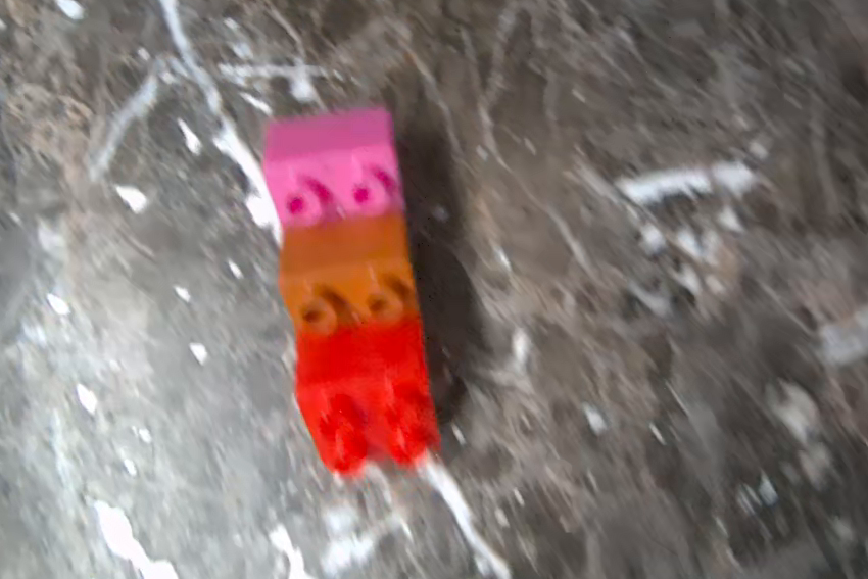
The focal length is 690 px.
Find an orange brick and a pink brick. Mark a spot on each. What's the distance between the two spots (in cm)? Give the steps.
Orange brick: at (342, 261), depth ≈ 16.3 cm
Pink brick: at (329, 154), depth ≈ 16.2 cm
Difference across the image ≈ 2.4 cm
Depth difference = 16.3 - 16.2 = 0.1 cm
Distance = sqrt(difference across the image^2 + depth difference^2) = sqrt(2.4^2 + 0.1^2) = 2.4 cm
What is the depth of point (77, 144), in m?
0.197
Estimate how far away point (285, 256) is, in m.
0.165
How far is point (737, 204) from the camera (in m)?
0.202
